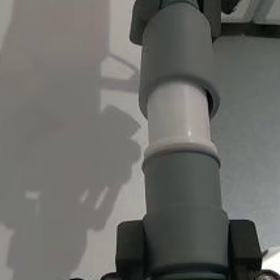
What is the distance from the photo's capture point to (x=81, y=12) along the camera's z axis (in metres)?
0.403

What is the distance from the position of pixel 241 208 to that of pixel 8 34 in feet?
3.821

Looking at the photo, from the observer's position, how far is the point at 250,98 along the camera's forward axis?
1.727 meters

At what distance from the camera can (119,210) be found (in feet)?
1.013

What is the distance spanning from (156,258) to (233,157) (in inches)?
55.66

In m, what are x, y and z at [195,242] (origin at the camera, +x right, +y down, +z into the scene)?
(0.017, 0.032, 0.158)

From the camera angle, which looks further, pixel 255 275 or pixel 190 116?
pixel 190 116

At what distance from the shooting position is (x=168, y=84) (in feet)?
0.618

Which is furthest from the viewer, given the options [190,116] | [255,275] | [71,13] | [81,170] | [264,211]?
[264,211]

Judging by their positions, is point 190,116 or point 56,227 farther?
point 56,227

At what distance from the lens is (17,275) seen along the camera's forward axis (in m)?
0.271

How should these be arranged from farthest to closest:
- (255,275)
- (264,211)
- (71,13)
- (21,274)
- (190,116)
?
(264,211)
(71,13)
(21,274)
(190,116)
(255,275)

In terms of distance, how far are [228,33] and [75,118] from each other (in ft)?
5.416

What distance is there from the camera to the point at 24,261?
0.277 metres

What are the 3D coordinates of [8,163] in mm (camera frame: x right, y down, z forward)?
(-78, 14, 309)

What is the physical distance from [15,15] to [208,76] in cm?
23.2

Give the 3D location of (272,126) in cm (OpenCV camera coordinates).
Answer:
(43.7, -4.4, 168.1)

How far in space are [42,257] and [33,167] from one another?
0.192 ft

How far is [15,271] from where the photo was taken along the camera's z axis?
10.70 inches

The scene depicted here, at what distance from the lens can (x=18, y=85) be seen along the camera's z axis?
13.59 inches

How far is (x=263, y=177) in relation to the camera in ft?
5.032

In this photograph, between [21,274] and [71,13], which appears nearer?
[21,274]
